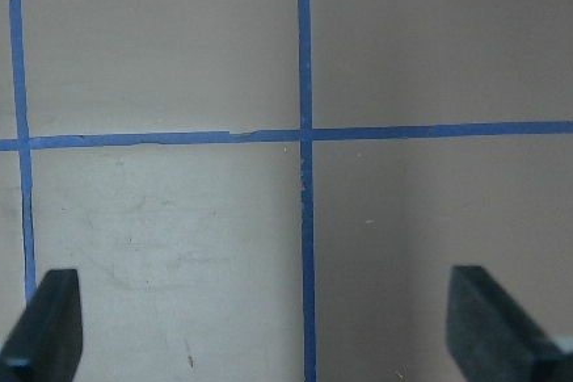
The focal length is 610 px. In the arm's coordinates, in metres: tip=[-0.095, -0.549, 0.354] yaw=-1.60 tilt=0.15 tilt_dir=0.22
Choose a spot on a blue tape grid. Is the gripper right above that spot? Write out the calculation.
Blue tape grid: pixel (300, 135)
Where the gripper would land: (259, 154)
Gap right in the picture ~ 0.035 m
Gap up in the picture ~ 0.015 m
Picture right, in the arm's axes = (cos(yaw), sin(yaw)) = (cos(-1.60), sin(-1.60)) = (-0.029, -1.000)
Picture up, in the arm's axes = (-sin(yaw), cos(yaw)) = (1.000, -0.029)
Move = gap right * picture right + gap up * picture up = 0.035 * (-0.029, -1.000) + 0.015 * (1.000, -0.029) = (0.014, -0.035) m
New position = tip + move = (-0.095, -0.549) + (0.014, -0.035) = (-0.081, -0.584) m
Distance to move = sqrt(0.014**2 + (-0.035)**2) = 0.038 m
Lined up (within 0.02 m)? 0.038 >= 0.02, so no
